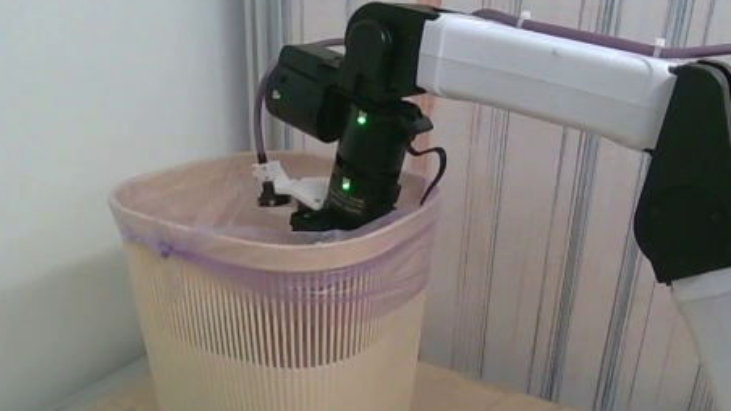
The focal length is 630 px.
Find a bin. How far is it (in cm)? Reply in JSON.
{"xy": [282, 334], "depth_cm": 46.5}
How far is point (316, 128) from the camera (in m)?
0.517
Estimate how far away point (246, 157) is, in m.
0.662
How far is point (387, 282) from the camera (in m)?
0.505
